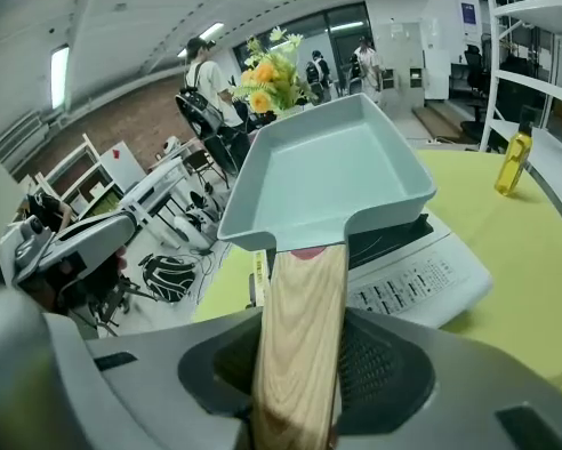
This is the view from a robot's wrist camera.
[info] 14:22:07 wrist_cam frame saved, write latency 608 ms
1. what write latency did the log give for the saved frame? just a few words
608 ms
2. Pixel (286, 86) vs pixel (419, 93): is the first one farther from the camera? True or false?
False
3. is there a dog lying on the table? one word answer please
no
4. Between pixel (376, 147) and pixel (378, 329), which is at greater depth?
Pixel (376, 147)
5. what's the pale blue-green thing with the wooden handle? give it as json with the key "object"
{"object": "dustpan"}
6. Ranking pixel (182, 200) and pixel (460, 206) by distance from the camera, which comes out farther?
Pixel (182, 200)
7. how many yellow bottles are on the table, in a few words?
just one
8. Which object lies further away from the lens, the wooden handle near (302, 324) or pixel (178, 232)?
Pixel (178, 232)
